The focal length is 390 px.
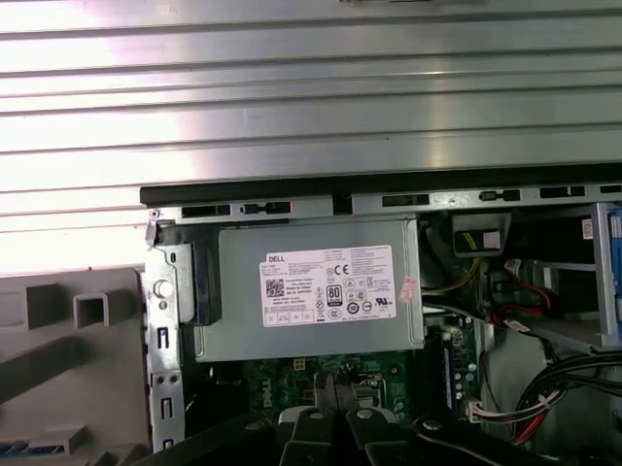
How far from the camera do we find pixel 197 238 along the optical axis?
0.702 ft

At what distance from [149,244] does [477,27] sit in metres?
0.386

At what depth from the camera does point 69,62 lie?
1.257 ft

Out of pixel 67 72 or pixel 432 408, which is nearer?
pixel 432 408

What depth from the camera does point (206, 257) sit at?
0.214 metres

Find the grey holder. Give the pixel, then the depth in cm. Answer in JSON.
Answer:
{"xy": [68, 340], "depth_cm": 36.0}

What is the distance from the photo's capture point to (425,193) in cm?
21.8

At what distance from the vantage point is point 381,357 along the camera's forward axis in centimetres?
36.5

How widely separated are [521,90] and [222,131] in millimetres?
307

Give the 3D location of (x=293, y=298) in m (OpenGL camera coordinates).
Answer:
(-0.010, -0.035, -0.223)

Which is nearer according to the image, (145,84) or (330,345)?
(330,345)

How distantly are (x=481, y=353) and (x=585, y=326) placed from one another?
0.122 m

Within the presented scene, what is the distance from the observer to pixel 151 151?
382 mm

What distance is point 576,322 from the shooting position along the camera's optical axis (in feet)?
0.916

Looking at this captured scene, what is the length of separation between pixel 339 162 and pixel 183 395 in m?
0.258

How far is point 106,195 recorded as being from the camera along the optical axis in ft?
1.245

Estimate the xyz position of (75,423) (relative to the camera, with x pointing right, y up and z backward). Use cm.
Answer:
(-22.5, -17.8, -36.5)

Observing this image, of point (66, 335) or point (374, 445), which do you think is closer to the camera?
point (374, 445)
